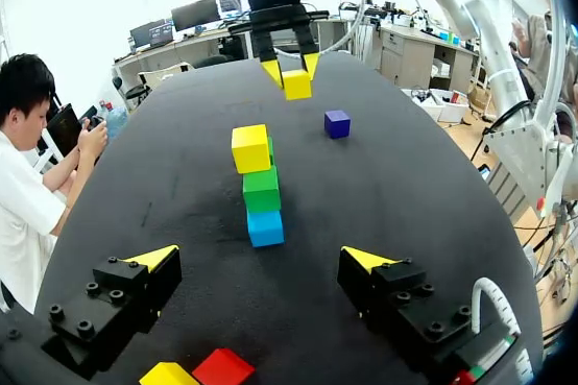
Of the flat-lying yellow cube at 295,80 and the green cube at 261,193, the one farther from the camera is the flat-lying yellow cube.
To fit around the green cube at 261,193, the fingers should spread 3 cm.
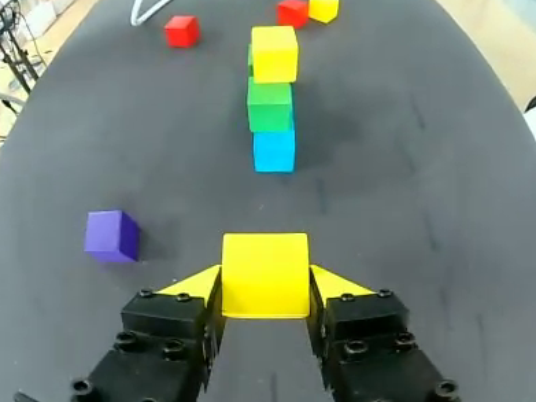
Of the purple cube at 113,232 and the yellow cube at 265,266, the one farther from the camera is the purple cube.
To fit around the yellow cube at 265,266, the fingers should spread 3 cm.
